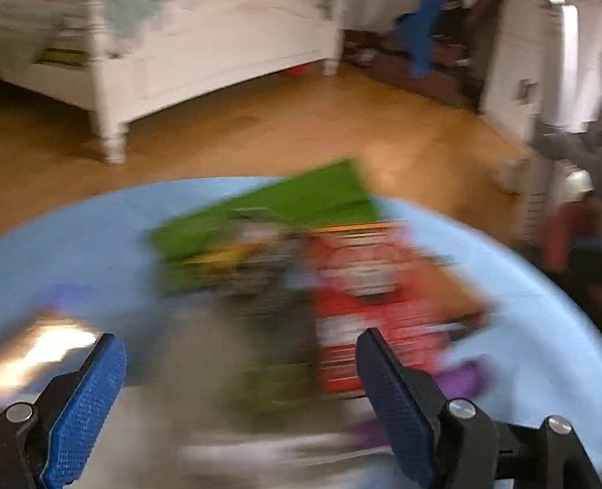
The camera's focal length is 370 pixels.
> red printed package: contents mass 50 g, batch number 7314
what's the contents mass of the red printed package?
The contents mass of the red printed package is 50 g.
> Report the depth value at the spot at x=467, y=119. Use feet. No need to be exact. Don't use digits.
eight feet
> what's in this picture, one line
A blurry gripper-camera shot of a cluttered blue round table in a room with a wooden floor.
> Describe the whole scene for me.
Motion-blurred view of a cluttered round table with a light blue surface, with two dark gripper fingers with blue pads at the bottom. On the table there's a flat green item, a red printed package and something purple, among other blurry items. Behind it is a wooden floor with a white piece of furniture on legs and some clutter.
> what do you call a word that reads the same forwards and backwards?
It's called a palindrome.
